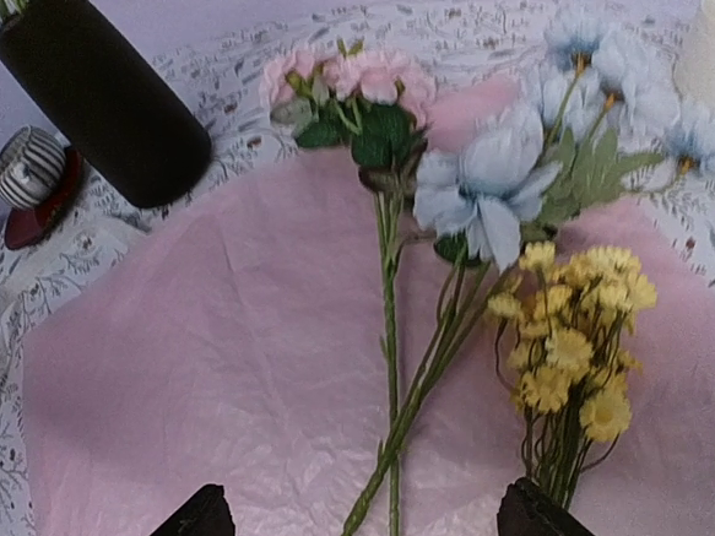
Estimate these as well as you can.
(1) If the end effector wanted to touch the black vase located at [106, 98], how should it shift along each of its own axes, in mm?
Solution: 184 millimetres to the left, then 111 millimetres up, then 216 millimetres forward
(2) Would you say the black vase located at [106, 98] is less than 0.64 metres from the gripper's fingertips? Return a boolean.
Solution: true
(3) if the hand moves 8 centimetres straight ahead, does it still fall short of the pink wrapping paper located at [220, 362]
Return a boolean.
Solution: true
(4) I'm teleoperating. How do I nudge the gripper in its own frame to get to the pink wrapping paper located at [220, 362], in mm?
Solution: 92 millimetres to the left, then 65 millimetres down, then 154 millimetres forward
